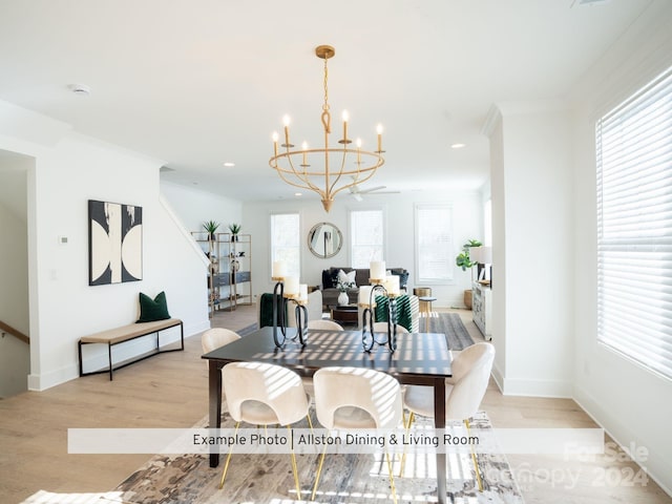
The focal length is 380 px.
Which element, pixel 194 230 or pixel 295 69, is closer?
pixel 295 69

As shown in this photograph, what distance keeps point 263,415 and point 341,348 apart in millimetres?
654

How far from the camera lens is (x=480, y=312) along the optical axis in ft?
19.9

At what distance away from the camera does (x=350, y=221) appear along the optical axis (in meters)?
9.20

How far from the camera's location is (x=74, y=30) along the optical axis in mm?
2234

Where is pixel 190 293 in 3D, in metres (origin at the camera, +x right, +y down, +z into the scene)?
(-2.38, 0.68, 6.17)

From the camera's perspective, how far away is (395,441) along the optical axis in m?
2.71

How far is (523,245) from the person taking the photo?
349 centimetres

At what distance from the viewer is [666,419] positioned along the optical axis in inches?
84.7

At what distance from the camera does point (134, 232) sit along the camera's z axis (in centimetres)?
500

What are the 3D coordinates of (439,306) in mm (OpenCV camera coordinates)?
(2390, 1250, 8719)

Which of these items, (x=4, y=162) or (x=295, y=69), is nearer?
(x=295, y=69)

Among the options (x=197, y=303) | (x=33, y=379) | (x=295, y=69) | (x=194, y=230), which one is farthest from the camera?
(x=194, y=230)

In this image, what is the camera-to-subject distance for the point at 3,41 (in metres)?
2.33

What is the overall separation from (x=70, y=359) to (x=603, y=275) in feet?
17.2

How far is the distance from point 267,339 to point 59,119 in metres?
3.06

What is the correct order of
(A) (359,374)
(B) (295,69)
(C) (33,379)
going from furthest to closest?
(C) (33,379) → (B) (295,69) → (A) (359,374)

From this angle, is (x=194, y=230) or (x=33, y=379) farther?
(x=194, y=230)

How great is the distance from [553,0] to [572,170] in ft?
5.84

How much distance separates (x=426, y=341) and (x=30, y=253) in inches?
156

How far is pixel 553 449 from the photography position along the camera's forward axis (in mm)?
2588

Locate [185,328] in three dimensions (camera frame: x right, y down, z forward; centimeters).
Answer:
(-240, 121, 600)

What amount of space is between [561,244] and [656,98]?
4.76 ft
